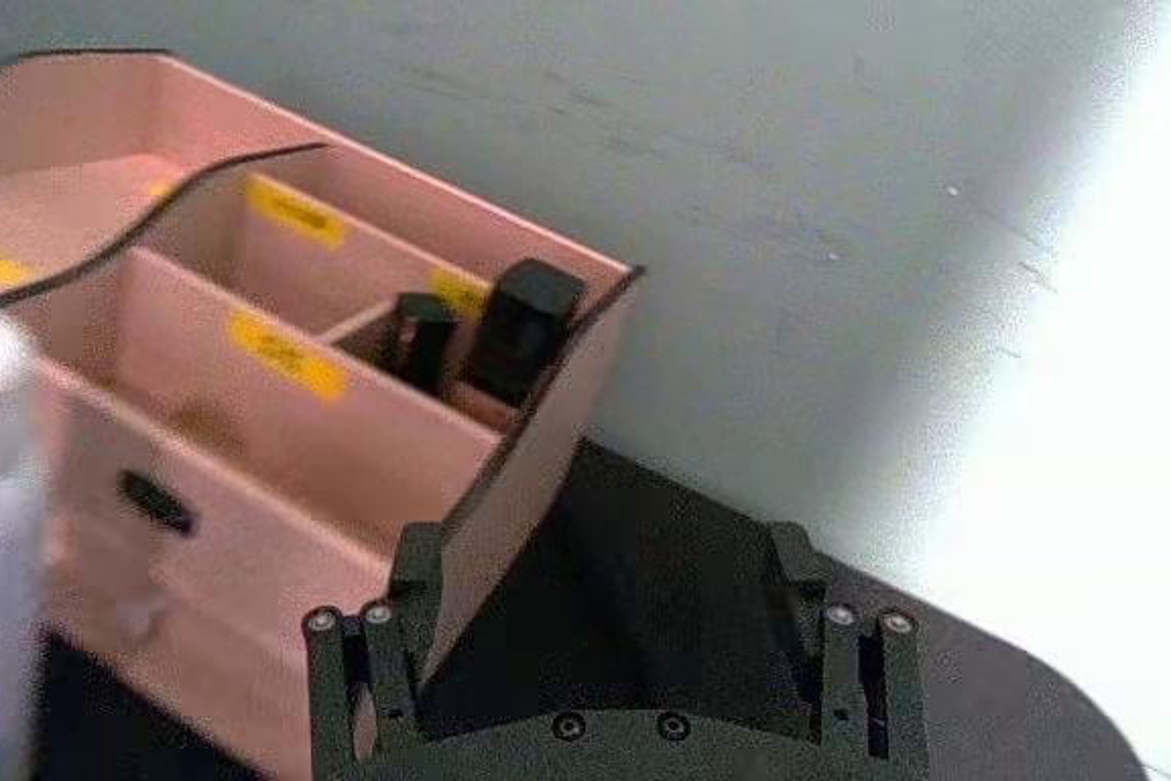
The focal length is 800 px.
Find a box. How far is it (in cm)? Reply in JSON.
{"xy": [190, 243], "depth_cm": 32.2}
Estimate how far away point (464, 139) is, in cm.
45.5
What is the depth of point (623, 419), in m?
0.479
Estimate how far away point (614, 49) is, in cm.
41.2
